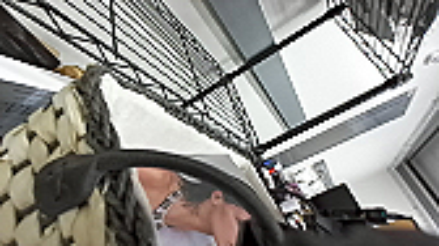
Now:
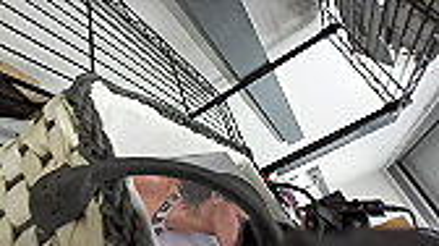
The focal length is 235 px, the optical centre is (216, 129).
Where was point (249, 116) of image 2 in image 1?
[255, 101]
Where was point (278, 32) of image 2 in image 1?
[284, 14]
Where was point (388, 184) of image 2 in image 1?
[397, 185]
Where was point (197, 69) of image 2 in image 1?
[205, 49]
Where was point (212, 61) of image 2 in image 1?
[220, 41]
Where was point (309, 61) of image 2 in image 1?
[314, 43]
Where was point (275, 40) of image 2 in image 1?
[281, 22]
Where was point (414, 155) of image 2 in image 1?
[424, 154]
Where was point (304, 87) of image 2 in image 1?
[309, 73]
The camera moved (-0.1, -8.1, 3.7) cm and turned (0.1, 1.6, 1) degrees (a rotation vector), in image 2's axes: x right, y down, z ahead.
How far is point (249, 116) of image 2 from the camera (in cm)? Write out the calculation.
Same point in image 1: (255, 101)
Lens distortion: small
Corrected for the turn = (255, 101) rotated by (-0.1, -1.6, -1) degrees = (248, 101)
Parallax in y = 101 − 116 = -15 px
Pixels from centre = 101 − 129 = -28 px
Depth = (focal length × move down − pixels from centre × move ahead) ÷ parallax = (235 × (-8.1) − (-28) × 3.7) ÷ (-15) = (-1903.5 − (-103.6)) ÷ (-15) = -1799.9 ÷ (-15) = 120.0 cm
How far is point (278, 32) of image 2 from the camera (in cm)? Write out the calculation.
Same point in image 1: (284, 14)
Lens distortion: small
Corrected for the turn = (284, 14) rotated by (-0.1, -1.6, -1) degrees = (275, 14)
Parallax in y = 14 − 32 = -18 px
Pixels from centre = 14 − 129 = -115 px
Depth = (focal length × move down − pixels from centre × move ahead) ÷ parallax = (235 × (-8.1) − (-115) × 3.7) ÷ (-18) = (-1903.5 − (-425.5)) ÷ (-18) = -1478 ÷ (-18) = 82.1 cm
